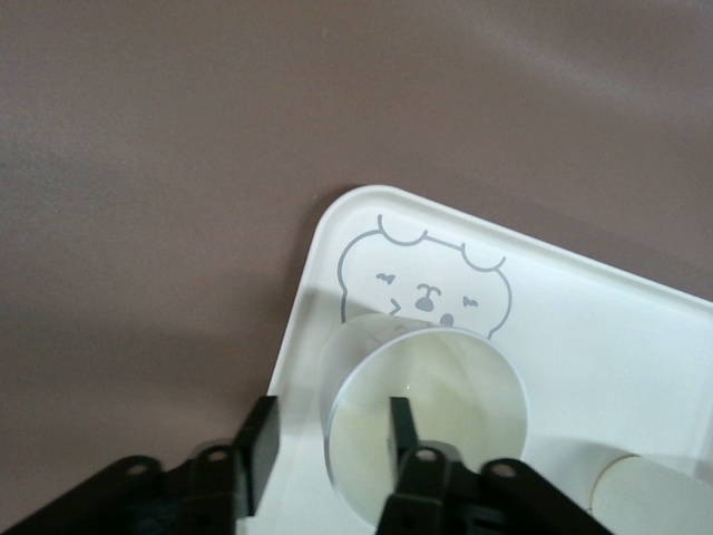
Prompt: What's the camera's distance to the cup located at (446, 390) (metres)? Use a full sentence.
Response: From the viewpoint of this photo, the cup located at (446, 390) is 0.200 m away.

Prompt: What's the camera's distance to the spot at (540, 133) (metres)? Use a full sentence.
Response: From the viewpoint of this photo, the spot at (540, 133) is 0.244 m away.

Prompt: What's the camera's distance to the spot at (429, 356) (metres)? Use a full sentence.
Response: From the viewpoint of this photo, the spot at (429, 356) is 0.210 m away.

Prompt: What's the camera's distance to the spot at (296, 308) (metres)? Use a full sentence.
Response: From the viewpoint of this photo, the spot at (296, 308) is 0.211 m away.

